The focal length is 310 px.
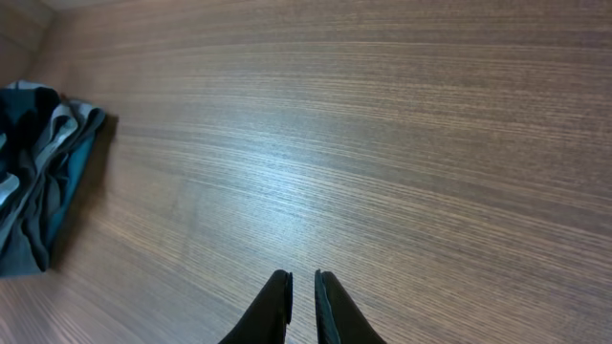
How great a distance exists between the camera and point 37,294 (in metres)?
0.442

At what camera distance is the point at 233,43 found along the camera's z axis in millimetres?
398

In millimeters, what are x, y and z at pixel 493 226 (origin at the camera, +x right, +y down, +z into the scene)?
(136, 40, 219)

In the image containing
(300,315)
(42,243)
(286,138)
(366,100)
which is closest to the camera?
(300,315)

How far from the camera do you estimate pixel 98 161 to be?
46.6 cm

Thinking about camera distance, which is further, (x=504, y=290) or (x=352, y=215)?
(x=352, y=215)

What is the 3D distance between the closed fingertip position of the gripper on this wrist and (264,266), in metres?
0.208

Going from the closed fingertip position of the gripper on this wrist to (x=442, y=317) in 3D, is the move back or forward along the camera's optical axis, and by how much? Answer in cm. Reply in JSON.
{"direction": "forward", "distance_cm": 12.3}

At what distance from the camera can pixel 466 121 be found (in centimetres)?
24.7

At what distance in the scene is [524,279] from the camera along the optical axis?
0.204 meters

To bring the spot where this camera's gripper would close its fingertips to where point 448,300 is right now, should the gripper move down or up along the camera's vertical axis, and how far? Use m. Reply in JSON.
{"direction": "down", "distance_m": 0.057}

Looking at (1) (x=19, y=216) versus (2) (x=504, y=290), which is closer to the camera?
(2) (x=504, y=290)

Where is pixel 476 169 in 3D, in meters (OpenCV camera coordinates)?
(0.132, -0.001, 0.234)

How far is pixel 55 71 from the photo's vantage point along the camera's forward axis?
2.055 ft

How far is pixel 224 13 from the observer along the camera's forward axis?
1.390 ft

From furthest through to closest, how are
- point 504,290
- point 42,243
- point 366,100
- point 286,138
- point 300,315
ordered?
1. point 42,243
2. point 286,138
3. point 366,100
4. point 300,315
5. point 504,290

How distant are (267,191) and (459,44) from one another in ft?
0.722

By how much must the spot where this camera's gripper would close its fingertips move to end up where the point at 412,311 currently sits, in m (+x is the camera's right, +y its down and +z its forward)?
(0.081, 0.069, 0.132)

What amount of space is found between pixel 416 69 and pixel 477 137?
3.24 inches

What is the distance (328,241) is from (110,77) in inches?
18.85

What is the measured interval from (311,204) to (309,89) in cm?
12.2

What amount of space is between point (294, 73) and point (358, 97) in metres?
0.085

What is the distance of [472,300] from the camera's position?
213 mm

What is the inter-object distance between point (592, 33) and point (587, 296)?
0.184 metres

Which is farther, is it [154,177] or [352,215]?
[154,177]

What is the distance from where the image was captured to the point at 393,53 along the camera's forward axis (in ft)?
0.958

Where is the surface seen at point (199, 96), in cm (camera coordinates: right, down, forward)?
(-13.4, -9.7, 40.1)
